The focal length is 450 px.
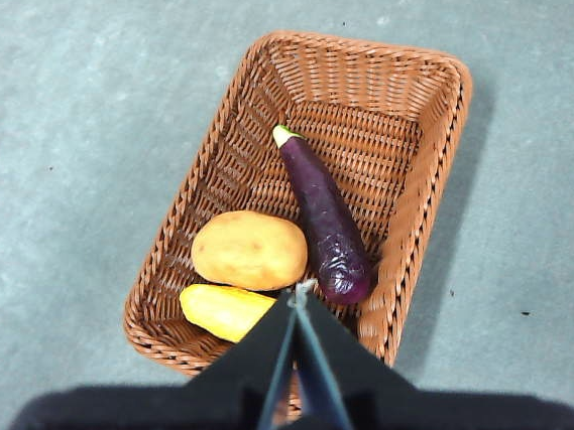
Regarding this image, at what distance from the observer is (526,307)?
336 millimetres

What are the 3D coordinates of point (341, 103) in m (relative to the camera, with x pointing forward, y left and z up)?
(0.423, -0.051, 0.105)

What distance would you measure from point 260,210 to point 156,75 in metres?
0.212

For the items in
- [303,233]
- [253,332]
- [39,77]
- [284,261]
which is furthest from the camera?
[39,77]

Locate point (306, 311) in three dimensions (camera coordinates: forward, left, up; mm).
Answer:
(110, -5, -23)

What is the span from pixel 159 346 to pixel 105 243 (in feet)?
0.527

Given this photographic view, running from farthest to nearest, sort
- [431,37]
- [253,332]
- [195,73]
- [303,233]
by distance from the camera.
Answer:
[195,73], [431,37], [303,233], [253,332]

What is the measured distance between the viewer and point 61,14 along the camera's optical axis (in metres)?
0.573

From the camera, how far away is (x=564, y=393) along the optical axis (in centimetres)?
31.1

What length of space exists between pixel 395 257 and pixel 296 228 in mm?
76

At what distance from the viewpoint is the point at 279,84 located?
1.387 feet

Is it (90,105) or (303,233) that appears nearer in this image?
(303,233)

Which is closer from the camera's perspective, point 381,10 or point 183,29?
point 381,10

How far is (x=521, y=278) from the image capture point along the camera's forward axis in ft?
1.131

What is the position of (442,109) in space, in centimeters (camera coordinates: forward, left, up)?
(35.8, -12.3, 8.4)

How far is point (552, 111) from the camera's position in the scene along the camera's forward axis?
38.7 centimetres

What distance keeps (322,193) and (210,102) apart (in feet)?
0.626

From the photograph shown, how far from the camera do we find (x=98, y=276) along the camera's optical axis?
42.6cm

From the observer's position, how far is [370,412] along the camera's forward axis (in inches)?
2.24

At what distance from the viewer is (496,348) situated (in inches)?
13.03

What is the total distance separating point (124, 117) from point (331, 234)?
282 mm

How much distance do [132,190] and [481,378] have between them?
0.348m
